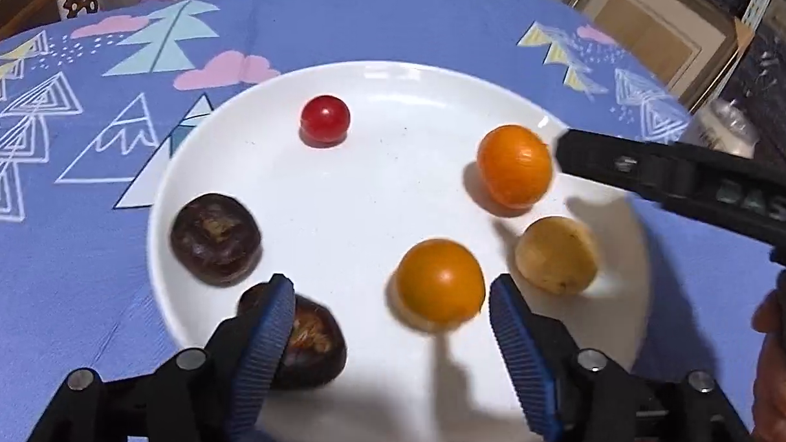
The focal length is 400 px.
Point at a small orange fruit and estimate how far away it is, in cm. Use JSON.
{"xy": [513, 158], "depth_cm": 19.9}
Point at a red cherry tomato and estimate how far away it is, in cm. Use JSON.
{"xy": [326, 114], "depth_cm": 23.3}
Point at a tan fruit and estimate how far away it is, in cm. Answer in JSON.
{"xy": [556, 252], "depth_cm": 17.5}
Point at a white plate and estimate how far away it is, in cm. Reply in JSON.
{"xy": [416, 404], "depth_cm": 14.5}
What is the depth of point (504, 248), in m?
0.210
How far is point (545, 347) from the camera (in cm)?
8.0
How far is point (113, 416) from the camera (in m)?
0.058
